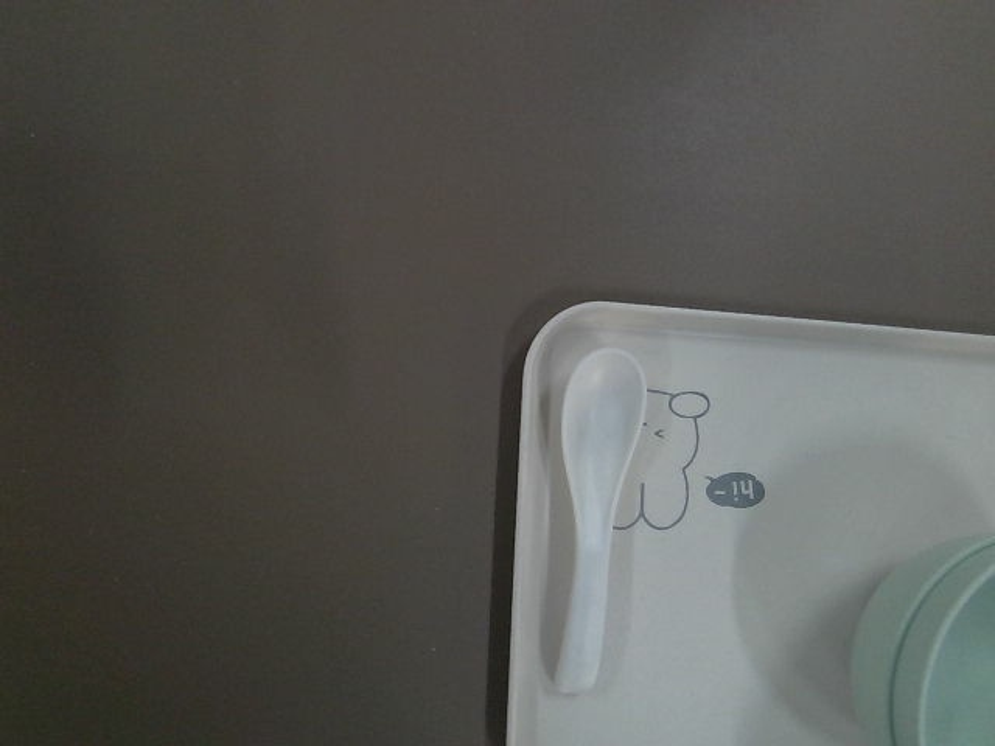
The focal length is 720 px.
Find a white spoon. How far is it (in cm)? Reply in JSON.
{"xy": [607, 387], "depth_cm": 30.5}
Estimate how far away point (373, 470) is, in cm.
30.6
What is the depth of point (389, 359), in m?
0.309
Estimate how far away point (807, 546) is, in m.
0.335
